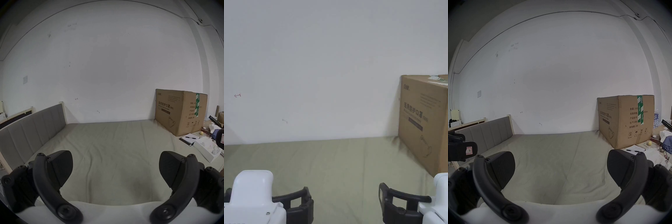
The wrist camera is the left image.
**The pale green bed sheet at (112, 144) or point (118, 124): which one is nearer the camera?**
the pale green bed sheet at (112, 144)

**Point (144, 168) or point (169, 160): which one is nearer the camera?**
point (169, 160)

**Point (184, 112) or point (145, 43): which one is nearer the camera?**
point (184, 112)

